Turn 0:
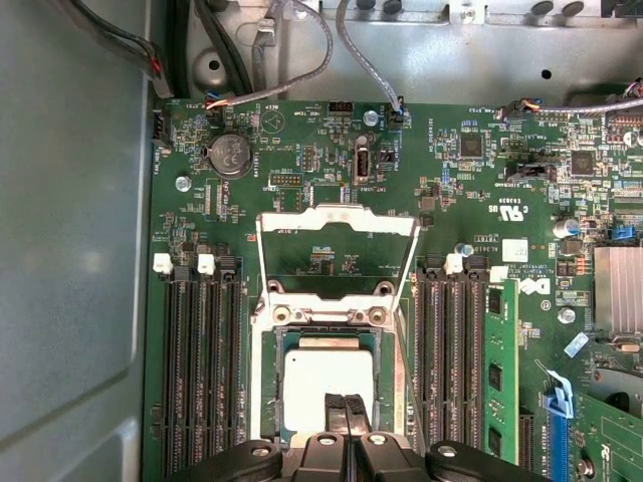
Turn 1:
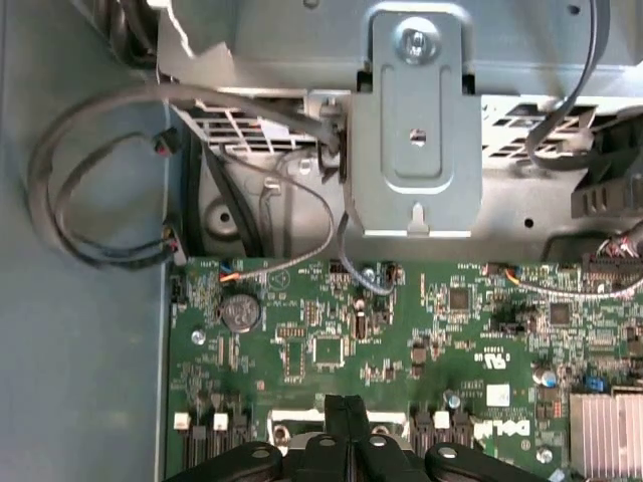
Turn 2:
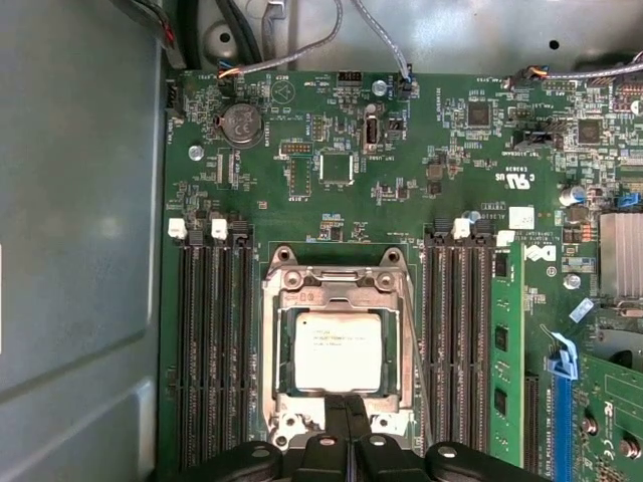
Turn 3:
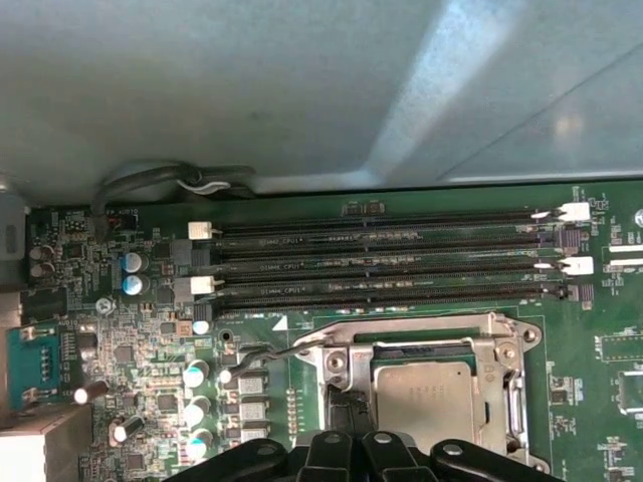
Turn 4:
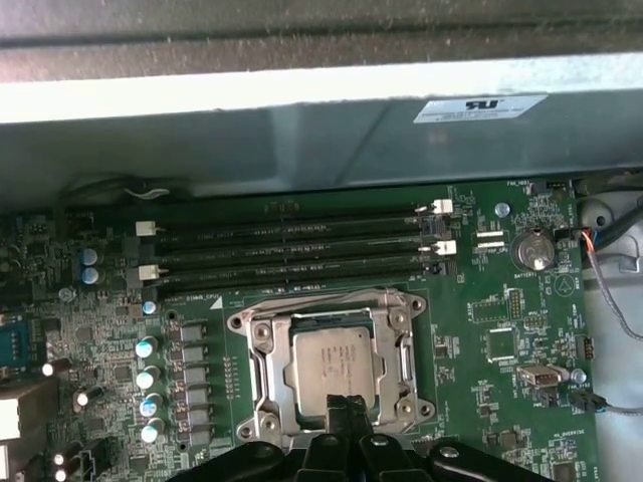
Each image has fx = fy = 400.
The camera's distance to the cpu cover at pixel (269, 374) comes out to 20 cm.
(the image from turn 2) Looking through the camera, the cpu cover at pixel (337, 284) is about 20 cm away.
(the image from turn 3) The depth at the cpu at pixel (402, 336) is 16 cm.
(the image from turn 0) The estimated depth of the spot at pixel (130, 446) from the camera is 19 cm.
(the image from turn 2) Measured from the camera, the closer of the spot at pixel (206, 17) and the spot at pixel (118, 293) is the spot at pixel (118, 293).
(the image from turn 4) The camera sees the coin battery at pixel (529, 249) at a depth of 21 cm.
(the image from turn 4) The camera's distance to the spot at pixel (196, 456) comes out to 20 cm.
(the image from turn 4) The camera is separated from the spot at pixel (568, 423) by 22 cm.
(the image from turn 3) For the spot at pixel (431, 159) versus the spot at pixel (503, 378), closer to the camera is the spot at pixel (431, 159).
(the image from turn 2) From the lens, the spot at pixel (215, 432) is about 20 cm away.
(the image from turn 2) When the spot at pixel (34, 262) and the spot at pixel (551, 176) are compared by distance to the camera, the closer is the spot at pixel (34, 262).
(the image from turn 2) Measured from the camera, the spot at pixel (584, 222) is 20 cm away.
